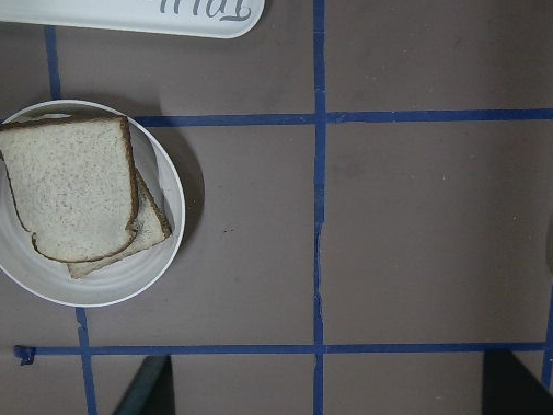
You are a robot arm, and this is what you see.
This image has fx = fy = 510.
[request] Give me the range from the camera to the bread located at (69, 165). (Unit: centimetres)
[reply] about 44.7 centimetres
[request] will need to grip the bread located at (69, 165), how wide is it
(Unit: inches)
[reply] about 4.2 inches
